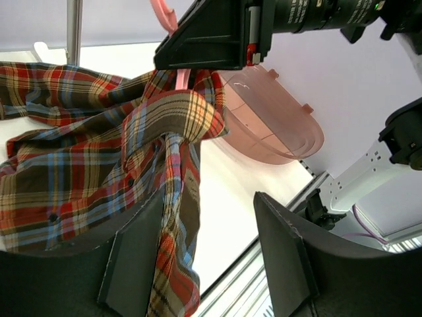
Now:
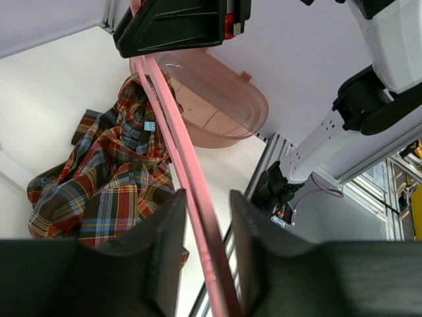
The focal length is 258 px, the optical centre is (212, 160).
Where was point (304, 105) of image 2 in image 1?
[361, 148]
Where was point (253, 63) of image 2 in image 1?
[318, 97]
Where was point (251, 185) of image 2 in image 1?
[289, 208]
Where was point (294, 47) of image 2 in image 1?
[362, 88]
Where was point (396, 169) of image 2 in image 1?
out of view
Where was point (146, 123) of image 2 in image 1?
hidden
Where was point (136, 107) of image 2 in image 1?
hidden
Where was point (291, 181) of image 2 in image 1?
[331, 211]
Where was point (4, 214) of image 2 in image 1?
hidden
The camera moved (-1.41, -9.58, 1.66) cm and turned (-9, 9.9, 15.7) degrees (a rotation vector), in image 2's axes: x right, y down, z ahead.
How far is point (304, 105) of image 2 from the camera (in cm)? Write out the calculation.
In image 1: (361, 148)
Lens distortion: small
Without the rotation = (361, 148) rotated by (9, -9.9, -15.7) degrees = (297, 77)
Disparity in y = 77 - 105 = -28 px
Pixels from centre = 77 - 160 = -83 px
Depth = (focal length * move down - pixels from centre * move ahead) / disparity = (258 * (-9.58) - (-83) * 1.66) / (-28) = (-2471.64 - (-137.78)) / (-28) = -2333.86 / (-28) = 83.4 cm
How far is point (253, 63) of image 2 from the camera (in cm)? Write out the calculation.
In image 1: (318, 97)
Lens distortion: small
Without the rotation = (318, 97) rotated by (9, -9.9, -15.7) degrees = (248, 35)
Disparity in y = 35 - 63 = -28 px
Pixels from centre = 35 - 160 = -125 px
Depth = (focal length * move down - pixels from centre * move ahead) / disparity = (258 * (-9.58) - (-125) * 1.66) / (-28) = (-2471.64 - (-207.5)) / (-28) = -2264.14 / (-28) = 80.9 cm
